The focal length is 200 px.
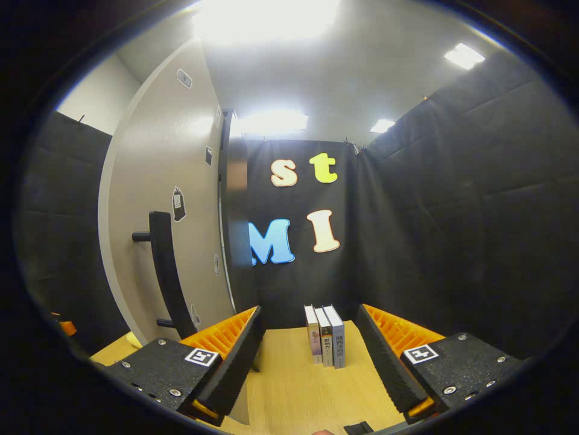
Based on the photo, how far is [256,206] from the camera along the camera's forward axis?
3.798 feet

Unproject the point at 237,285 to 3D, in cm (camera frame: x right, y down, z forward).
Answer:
(-14.3, 20.2, 46.8)

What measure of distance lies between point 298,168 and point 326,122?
5.825ft

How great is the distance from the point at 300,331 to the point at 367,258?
0.604 meters

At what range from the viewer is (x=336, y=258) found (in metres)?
1.106

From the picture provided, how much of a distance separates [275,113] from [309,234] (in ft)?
7.026

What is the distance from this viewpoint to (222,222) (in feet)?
1.478

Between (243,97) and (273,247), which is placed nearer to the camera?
(273,247)

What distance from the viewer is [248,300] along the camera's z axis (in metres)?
0.566

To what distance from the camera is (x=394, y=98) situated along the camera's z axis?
1.754 metres

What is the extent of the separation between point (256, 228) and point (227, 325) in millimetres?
1030

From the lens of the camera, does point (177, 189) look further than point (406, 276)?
No

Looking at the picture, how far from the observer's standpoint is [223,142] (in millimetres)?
462

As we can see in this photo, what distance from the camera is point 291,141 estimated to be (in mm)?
1329

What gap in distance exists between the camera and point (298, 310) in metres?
1.013

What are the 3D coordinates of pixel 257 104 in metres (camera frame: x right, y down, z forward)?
(-0.472, -1.694, 2.105)

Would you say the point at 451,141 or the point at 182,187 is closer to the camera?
the point at 182,187

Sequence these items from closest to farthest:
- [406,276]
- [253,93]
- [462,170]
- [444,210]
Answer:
[462,170]
[444,210]
[406,276]
[253,93]

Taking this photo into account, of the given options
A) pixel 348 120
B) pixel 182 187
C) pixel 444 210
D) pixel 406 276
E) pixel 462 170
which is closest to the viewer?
pixel 182 187

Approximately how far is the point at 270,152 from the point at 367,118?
1.959m

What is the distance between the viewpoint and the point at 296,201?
3.920 feet

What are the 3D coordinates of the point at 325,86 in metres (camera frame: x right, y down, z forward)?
(0.379, -1.783, 1.759)

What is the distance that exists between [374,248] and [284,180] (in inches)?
29.04
